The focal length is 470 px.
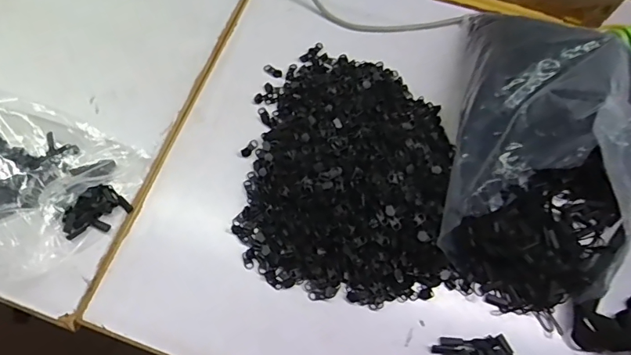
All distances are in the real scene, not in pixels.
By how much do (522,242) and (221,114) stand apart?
40.2 centimetres

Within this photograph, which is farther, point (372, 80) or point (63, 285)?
point (372, 80)

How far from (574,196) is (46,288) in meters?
0.647

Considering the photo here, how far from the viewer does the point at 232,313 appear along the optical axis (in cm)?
51.3

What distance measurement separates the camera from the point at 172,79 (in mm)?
633

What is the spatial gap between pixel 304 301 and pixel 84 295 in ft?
0.814

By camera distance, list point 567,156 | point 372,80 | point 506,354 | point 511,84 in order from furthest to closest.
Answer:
1. point 372,80
2. point 511,84
3. point 506,354
4. point 567,156

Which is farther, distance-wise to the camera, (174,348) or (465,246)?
(465,246)

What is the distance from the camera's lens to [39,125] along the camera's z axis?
570 millimetres

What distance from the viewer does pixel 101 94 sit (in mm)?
617

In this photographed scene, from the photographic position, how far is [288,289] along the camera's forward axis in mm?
527

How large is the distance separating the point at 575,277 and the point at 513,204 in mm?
108

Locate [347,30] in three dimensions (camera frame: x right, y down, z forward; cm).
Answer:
(4.4, -21.0, 69.3)

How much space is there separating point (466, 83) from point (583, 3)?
0.795 feet

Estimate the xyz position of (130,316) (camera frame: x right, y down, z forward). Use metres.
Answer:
(-0.206, 0.154, 0.494)

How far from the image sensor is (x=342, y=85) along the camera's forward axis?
63.4cm

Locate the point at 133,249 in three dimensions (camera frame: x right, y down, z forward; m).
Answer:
(-0.215, 0.085, 0.529)

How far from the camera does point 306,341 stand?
1.671ft

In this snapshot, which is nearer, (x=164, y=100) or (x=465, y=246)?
(x=465, y=246)

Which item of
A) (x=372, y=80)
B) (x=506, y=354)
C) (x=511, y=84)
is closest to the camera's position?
(x=506, y=354)

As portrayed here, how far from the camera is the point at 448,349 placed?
0.512m

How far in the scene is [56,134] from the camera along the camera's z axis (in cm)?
57.3

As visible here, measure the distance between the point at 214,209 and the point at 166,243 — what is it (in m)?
0.069
